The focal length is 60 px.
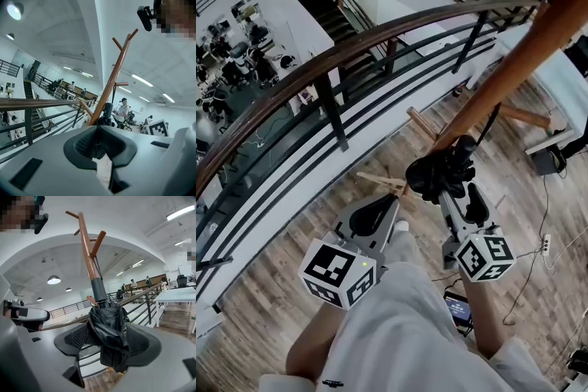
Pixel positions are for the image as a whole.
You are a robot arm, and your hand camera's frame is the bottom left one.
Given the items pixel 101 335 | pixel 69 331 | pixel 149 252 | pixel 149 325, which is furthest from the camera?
pixel 149 252

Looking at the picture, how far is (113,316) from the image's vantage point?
0.391 feet

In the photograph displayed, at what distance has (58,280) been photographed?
2.244m

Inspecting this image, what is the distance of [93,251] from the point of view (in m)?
0.167

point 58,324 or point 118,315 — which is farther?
point 58,324

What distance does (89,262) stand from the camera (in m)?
0.177

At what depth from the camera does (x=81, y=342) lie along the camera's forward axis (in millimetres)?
86

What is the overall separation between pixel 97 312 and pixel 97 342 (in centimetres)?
6.8

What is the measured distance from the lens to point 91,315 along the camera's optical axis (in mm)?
124

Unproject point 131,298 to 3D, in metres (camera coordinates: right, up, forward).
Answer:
(0.576, -0.086, 0.901)

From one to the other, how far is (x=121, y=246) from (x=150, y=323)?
2244mm

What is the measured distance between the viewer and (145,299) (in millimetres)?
2547

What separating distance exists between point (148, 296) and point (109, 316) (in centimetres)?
149.3

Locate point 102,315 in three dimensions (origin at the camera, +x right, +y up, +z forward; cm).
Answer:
(0.9, -4.4, 11.1)

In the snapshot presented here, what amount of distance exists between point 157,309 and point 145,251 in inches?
81.25

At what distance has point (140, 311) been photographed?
273.9 centimetres

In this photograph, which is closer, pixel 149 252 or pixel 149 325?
pixel 149 325

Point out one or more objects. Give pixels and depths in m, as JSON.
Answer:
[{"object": "umbrella", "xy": [108, 322], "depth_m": 0.109}, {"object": "coat rack", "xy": [87, 253], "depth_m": 0.177}]
